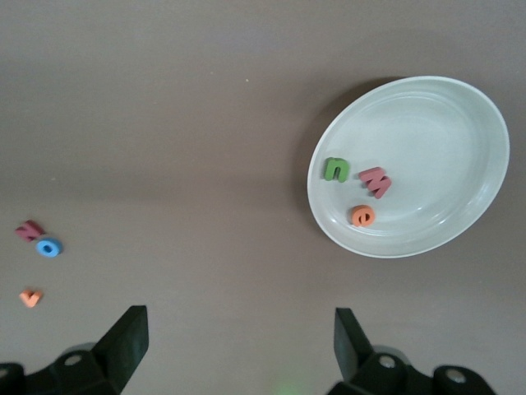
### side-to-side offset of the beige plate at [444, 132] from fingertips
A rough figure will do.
Right by 0.19m

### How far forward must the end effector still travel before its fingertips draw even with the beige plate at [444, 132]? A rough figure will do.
0.16m

